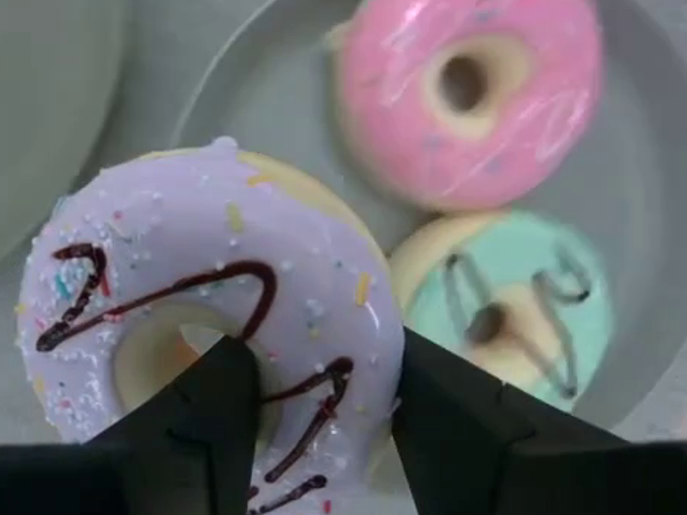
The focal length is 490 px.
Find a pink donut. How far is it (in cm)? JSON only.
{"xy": [497, 38], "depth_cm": 14.8}
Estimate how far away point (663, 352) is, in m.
0.18
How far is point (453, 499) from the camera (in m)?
0.07
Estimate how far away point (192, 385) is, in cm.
7.4
